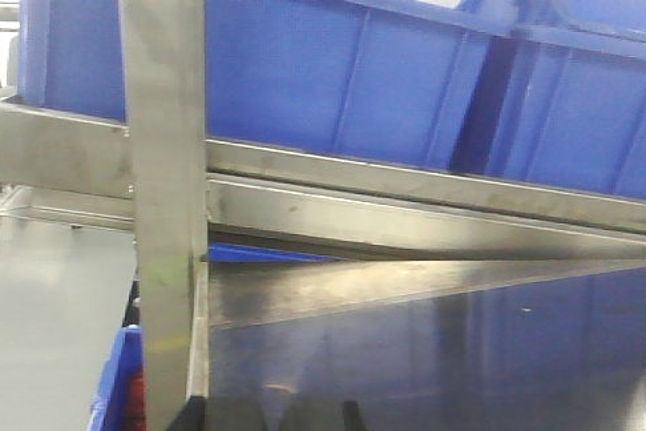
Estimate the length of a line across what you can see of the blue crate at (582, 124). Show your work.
Actual span: about 14.8 cm
Endpoints: (573, 188), (597, 34)
Apparent span = sqrt((597 - 573)^2 + (188 - 34)^2) = 156 px
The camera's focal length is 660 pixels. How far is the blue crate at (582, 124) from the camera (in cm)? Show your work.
Depth = focal length * actual span / apparent span = 660 * 14.8 / 156 = 62.6 cm
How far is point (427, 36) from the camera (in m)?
0.629
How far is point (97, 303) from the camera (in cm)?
233.5
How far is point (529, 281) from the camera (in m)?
0.580
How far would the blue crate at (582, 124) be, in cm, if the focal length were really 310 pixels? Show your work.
Depth = focal length * actual span / apparent span = 310 * 14.8 / 156 = 29.4 cm
